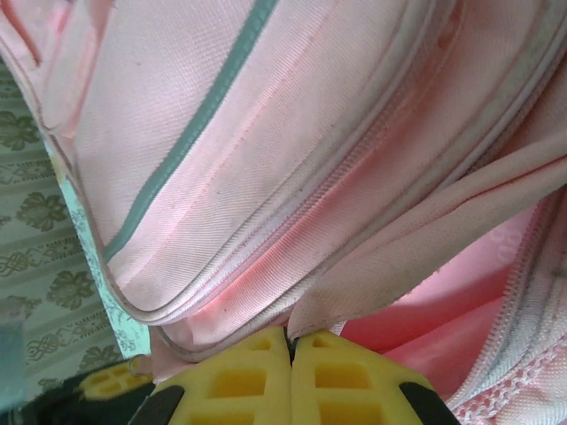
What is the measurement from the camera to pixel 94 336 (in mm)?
587

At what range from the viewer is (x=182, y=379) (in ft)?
0.212

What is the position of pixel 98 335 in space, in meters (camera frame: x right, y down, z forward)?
(-0.323, 0.212, 0.591)

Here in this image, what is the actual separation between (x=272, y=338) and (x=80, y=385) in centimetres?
16.7

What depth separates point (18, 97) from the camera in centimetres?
57.8

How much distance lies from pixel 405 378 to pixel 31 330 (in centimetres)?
64.8

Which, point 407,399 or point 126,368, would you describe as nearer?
point 407,399

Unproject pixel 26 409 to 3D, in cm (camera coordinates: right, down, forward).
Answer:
(-13.2, 10.0, 17.3)

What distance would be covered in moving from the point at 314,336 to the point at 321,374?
14 millimetres

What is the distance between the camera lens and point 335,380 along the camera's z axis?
2.81 inches

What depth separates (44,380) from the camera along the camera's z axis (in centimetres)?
53.2

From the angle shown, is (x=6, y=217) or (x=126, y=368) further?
(x=6, y=217)

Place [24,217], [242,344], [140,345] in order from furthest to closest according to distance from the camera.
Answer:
[24,217]
[140,345]
[242,344]

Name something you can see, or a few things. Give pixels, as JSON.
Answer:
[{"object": "zip", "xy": [342, 166]}]

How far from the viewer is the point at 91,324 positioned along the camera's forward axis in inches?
23.10

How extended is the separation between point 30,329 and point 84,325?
7.4 centimetres

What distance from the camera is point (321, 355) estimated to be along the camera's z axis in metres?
0.072

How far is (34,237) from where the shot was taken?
0.557 meters
